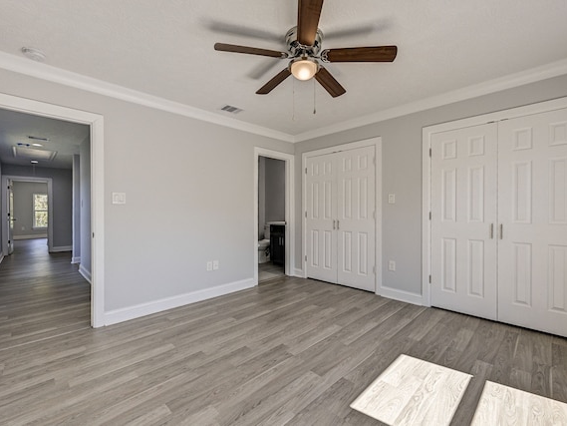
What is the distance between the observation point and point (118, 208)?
3057mm

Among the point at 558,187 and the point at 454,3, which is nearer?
the point at 454,3

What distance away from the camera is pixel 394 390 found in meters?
1.88

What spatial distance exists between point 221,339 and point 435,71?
10.5 ft

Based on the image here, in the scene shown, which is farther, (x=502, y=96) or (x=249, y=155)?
(x=249, y=155)

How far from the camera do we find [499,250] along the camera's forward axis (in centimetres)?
292

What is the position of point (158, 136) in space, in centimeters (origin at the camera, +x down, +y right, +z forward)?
(-91, -148, 336)

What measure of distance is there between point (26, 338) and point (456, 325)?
418 centimetres

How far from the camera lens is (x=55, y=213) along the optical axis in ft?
27.3

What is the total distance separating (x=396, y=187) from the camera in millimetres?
3699

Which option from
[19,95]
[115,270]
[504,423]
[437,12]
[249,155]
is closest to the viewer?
[504,423]

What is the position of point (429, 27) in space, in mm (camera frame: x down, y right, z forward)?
(-1335, 1055, 2029)

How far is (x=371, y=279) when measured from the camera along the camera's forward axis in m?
3.99

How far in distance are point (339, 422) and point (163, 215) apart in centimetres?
278

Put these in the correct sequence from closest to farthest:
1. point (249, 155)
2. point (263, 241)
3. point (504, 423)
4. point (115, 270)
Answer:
point (504, 423) < point (115, 270) < point (249, 155) < point (263, 241)

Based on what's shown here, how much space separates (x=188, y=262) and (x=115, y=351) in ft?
4.48

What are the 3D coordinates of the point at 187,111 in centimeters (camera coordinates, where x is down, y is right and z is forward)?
(-129, -121, 358)

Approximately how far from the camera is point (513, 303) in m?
2.85

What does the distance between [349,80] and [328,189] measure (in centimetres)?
194

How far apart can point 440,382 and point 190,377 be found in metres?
1.76

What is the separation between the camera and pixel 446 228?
328 cm

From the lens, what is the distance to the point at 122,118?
3081 mm

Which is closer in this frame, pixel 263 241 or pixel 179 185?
pixel 179 185
